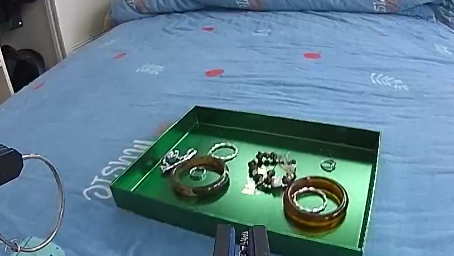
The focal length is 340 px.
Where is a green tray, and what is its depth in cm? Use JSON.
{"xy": [327, 144], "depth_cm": 49.7}
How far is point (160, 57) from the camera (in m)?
0.918
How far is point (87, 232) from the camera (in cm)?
38.6
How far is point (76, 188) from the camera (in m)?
0.459
